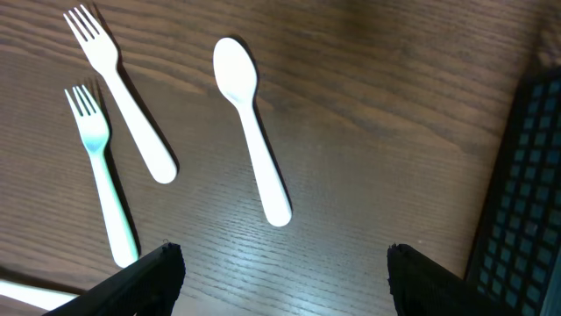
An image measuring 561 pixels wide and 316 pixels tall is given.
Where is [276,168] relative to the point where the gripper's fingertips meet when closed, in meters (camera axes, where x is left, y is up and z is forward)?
(0.004, 0.025, 0.151)

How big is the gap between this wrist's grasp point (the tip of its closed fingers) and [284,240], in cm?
16.0

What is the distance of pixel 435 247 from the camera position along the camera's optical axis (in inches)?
9.68

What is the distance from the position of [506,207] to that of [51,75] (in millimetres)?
396

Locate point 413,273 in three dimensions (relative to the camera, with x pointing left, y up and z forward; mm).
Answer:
(-36, -32, 78)

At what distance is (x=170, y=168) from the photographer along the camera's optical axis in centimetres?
24.5

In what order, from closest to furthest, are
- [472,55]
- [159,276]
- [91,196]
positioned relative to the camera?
[159,276] → [472,55] → [91,196]

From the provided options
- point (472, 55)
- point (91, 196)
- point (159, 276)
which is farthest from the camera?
point (91, 196)

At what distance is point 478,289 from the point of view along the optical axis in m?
0.227

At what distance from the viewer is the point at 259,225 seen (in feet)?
0.821

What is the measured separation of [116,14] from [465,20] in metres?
0.293

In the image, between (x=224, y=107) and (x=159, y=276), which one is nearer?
(x=159, y=276)

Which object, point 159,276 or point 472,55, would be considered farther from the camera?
point 472,55

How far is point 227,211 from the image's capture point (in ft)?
0.821

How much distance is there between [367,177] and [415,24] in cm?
13.3

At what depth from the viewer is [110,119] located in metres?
0.248

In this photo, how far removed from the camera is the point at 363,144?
242mm

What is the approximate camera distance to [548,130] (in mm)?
199

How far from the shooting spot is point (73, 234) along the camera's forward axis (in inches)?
10.12

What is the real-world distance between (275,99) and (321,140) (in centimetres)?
5.2

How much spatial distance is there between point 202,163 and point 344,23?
0.168m

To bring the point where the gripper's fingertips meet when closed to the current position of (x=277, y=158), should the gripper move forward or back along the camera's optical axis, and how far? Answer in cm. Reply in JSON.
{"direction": "forward", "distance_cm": 15.0}

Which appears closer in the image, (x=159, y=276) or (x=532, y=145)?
(x=159, y=276)

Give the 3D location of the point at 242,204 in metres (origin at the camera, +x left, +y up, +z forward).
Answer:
(0.035, -0.040, 0.249)

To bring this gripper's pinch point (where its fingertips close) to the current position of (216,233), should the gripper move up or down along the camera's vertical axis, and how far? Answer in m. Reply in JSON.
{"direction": "down", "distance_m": 0.033}

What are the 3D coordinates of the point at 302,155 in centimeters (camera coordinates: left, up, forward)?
(-1.7, 0.3, 24.4)

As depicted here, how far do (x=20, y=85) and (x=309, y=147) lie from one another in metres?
0.261
